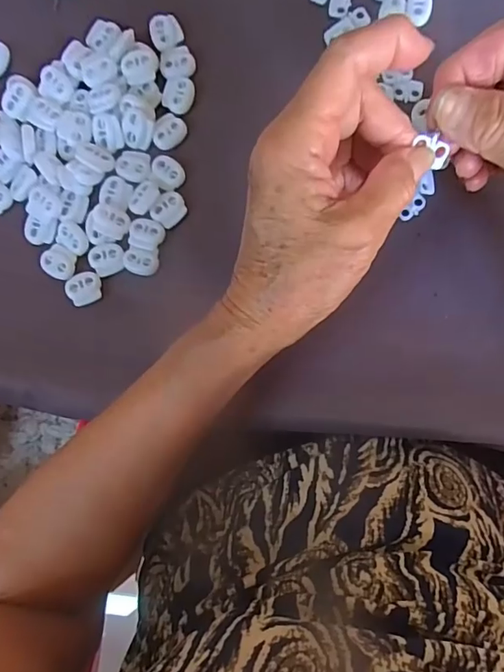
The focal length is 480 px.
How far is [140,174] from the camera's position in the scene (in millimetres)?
328

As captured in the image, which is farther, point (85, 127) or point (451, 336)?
point (85, 127)

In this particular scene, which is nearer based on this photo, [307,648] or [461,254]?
[307,648]

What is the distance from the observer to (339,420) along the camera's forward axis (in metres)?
0.304

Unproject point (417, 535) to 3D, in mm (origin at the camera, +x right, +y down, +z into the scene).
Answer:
(89, 107, 235)

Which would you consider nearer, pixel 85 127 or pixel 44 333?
pixel 85 127

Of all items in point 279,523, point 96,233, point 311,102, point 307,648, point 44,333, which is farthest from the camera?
point 44,333

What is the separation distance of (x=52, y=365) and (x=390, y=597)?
65.0cm

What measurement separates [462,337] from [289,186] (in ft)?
0.507

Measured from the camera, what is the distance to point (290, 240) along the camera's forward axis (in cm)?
21.2

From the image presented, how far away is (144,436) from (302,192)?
136 mm

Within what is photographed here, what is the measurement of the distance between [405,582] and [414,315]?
0.162 metres

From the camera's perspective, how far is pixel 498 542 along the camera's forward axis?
240 mm

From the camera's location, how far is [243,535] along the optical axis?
0.269m

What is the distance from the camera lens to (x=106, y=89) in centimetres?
33.7

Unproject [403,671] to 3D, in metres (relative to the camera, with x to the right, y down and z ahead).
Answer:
(0.059, 0.129, 0.161)

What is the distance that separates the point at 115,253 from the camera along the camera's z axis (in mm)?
322

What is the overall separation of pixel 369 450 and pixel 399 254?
0.405 ft

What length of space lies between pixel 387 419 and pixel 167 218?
0.189 metres

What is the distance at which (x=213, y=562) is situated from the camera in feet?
0.874

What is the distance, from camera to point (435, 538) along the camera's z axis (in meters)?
0.234

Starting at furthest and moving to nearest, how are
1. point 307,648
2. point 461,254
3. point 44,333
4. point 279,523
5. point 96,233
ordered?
1. point 44,333
2. point 96,233
3. point 461,254
4. point 279,523
5. point 307,648

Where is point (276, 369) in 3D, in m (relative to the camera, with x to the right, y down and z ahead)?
(0.016, 0.023, 0.300)
